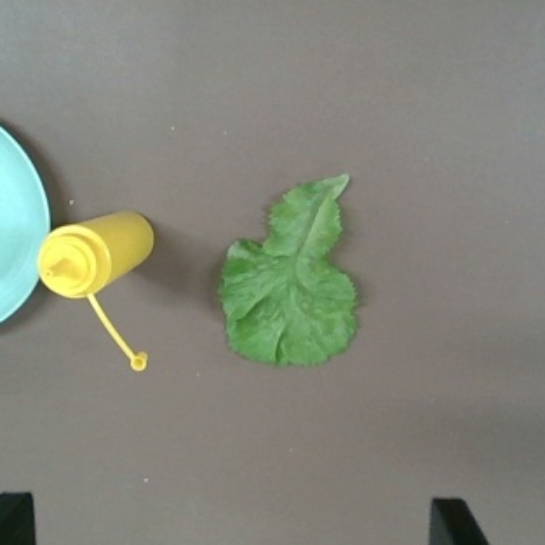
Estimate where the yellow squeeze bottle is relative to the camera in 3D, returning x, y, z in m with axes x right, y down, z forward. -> (-0.116, -0.009, 0.424)
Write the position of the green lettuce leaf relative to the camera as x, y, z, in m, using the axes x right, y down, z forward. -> (0.006, 0.022, 0.564)
